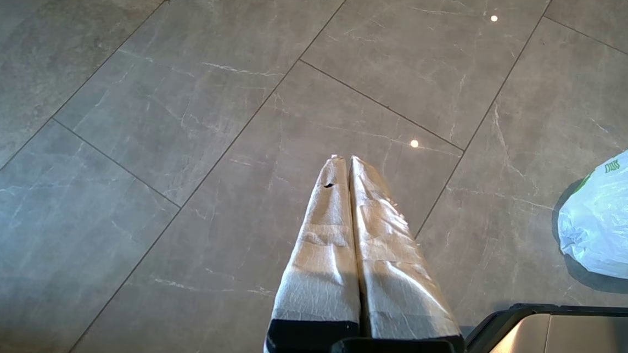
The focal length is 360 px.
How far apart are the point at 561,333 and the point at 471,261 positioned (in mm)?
281

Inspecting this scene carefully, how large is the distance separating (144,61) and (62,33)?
22.9 centimetres

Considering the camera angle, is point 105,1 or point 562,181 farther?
point 105,1

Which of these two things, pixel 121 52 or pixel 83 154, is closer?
pixel 83 154

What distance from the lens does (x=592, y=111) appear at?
767 millimetres

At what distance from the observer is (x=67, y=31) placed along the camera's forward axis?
2.825 ft

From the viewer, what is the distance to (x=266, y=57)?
0.828 meters

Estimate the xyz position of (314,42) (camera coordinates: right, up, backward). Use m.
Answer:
(0.001, 0.312, -0.840)

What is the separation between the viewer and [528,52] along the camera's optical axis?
820 millimetres

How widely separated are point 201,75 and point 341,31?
0.343 metres

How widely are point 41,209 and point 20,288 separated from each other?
15.4 cm

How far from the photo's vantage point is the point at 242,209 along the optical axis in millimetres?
707

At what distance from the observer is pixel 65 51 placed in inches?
33.10

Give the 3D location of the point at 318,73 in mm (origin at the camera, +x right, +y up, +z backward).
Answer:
(8, 232, -812)

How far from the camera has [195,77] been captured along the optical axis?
31.98 inches

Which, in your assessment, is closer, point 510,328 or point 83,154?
point 510,328

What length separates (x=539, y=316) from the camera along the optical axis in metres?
0.392

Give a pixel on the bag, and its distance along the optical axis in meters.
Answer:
(617, 215), 0.549 meters
